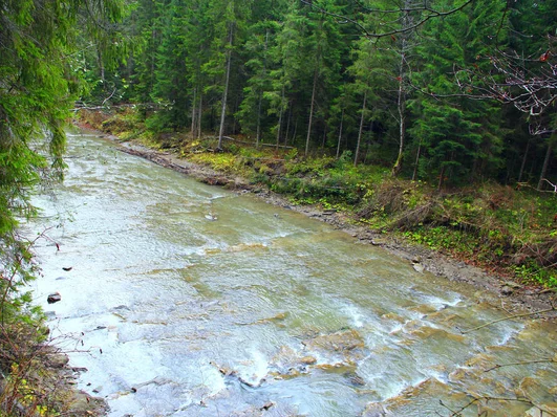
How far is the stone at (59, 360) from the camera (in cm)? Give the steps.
Opposite edges: (48, 360), (69, 360)
True size ≈ 37.2 cm
Size in pixels = 69 − 48 = 21 px
Focal length ≈ 400 px
Distance = focal length × true size / size in pixels = 400 × 37.2 / 21 = 708.6 cm
